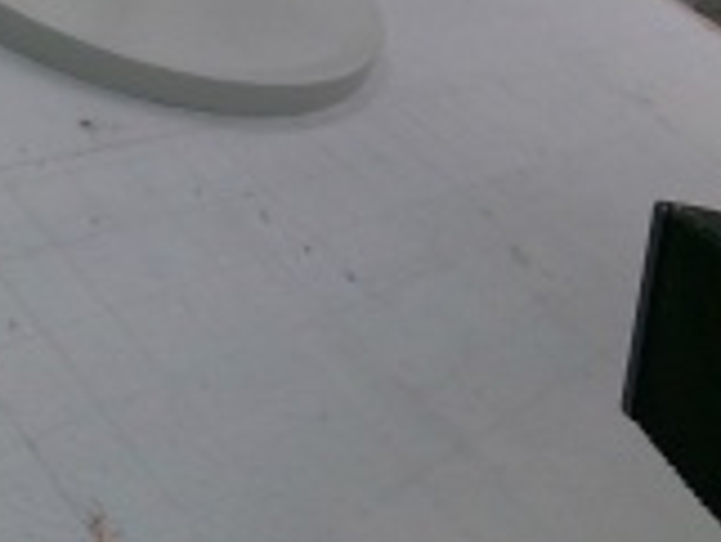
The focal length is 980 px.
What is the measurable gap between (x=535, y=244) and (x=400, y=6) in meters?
0.17

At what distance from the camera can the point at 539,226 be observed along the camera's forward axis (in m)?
0.36

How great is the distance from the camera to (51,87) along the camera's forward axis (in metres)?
0.29

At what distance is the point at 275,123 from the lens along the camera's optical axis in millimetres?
333

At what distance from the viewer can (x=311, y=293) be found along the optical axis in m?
0.27

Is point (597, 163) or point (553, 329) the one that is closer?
point (553, 329)

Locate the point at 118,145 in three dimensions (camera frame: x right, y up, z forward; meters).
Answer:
(-0.072, 0.037, 0.283)

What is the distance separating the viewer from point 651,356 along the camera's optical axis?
0.377 feet

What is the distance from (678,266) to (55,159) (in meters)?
0.20

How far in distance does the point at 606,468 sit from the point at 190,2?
0.21m

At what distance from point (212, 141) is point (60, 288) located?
9.6 cm

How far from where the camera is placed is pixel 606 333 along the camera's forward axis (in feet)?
1.07

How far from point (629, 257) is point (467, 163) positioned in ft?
0.22

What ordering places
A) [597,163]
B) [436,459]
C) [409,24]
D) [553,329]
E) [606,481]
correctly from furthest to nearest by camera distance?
[409,24] → [597,163] → [553,329] → [606,481] → [436,459]

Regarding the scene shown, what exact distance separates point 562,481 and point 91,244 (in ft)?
0.44

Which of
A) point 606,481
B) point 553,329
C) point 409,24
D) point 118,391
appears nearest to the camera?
point 118,391

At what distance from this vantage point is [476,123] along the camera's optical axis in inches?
16.00

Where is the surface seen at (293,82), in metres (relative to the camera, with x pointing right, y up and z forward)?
(-0.024, 0.065, 0.335)

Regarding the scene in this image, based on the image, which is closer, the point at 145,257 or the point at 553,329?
the point at 145,257

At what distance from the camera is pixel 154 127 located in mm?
298

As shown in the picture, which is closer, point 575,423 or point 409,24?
point 575,423

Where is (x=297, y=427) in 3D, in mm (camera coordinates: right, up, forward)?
(-15, -37, 232)

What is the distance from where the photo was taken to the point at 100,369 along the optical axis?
0.21 meters
